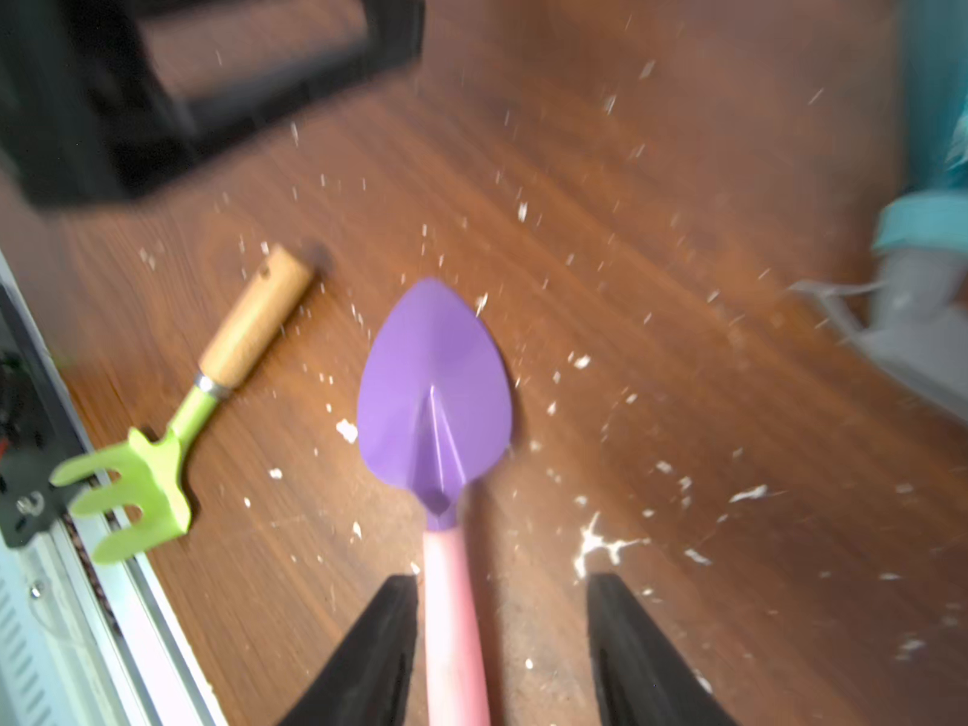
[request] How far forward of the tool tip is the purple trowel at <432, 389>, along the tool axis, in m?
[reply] 0.121 m
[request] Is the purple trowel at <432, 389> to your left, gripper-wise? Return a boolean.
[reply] true
